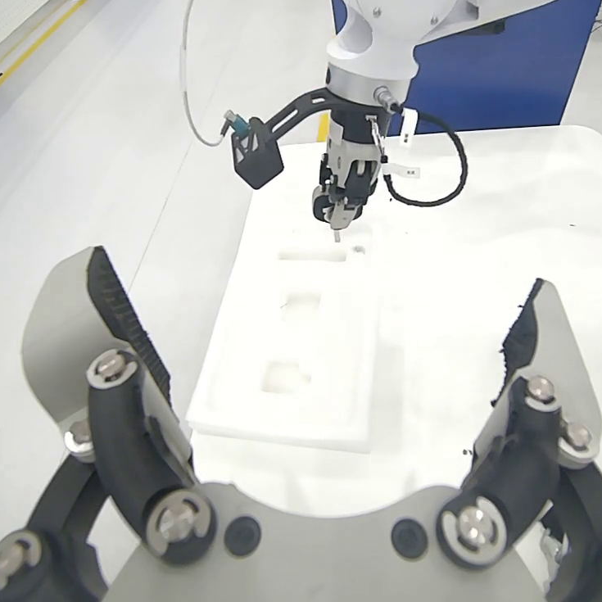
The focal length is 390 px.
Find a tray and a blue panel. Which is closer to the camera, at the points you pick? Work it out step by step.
Tray: at (292, 345), depth ≈ 46.5 cm
Blue panel: at (505, 67), depth ≈ 64.2 cm
Depths: 46.5 < 64.2
Closer to the camera: tray
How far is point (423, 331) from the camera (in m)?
0.484
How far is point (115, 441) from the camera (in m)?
0.073
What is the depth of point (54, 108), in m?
2.255
